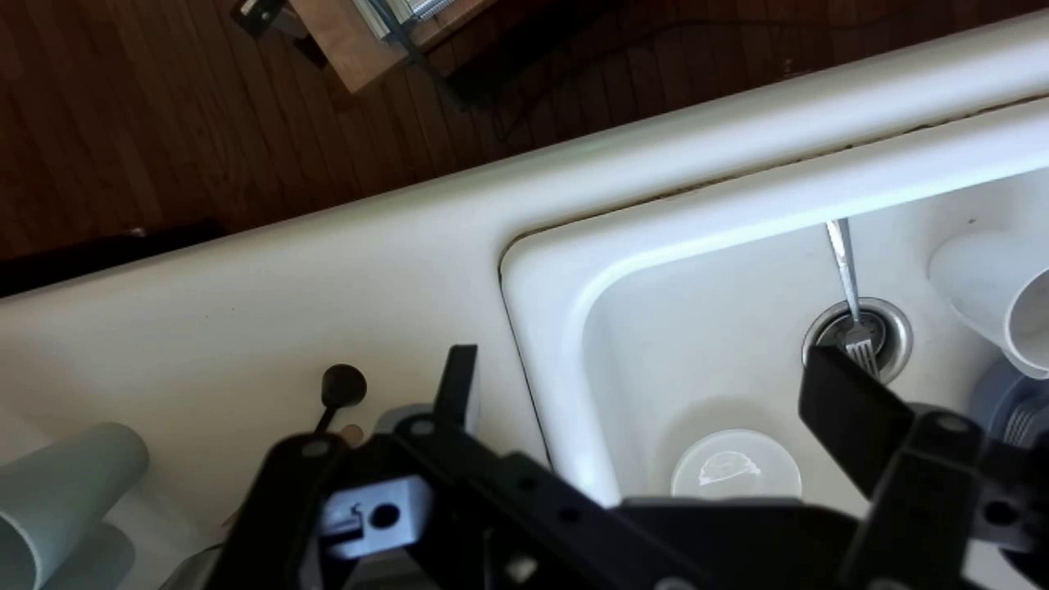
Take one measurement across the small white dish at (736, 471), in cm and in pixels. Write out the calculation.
True size ≈ 12.8 cm
Edge pixels: (677, 465), (795, 462)
Size in the image = √((795 - 677)² + (465 - 462)²) = 118 px
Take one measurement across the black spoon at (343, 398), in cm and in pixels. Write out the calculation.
True size ≈ 3.1 cm
Edge pixels: (320, 396), (362, 401)
Size in the image = √((362 - 320)² + (401 - 396)²) = 42 px
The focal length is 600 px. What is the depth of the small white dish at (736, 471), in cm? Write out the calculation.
Distance = focal length × true size / size in the image = 600 × 12.8 / 118 = 65.1 cm
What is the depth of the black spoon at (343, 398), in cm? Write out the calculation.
Distance = focal length × true size / size in the image = 600 × 3.1 / 42 = 44.3 cm
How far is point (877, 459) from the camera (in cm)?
12.8
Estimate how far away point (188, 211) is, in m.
1.384
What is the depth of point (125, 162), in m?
1.360
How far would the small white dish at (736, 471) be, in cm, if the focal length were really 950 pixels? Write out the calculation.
Distance = focal length × true size / size in the image = 950 × 12.8 / 118 = 103.1 cm
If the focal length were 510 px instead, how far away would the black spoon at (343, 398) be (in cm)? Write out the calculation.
Distance = focal length × true size / size in the image = 510 × 3.1 / 42 = 37.6 cm
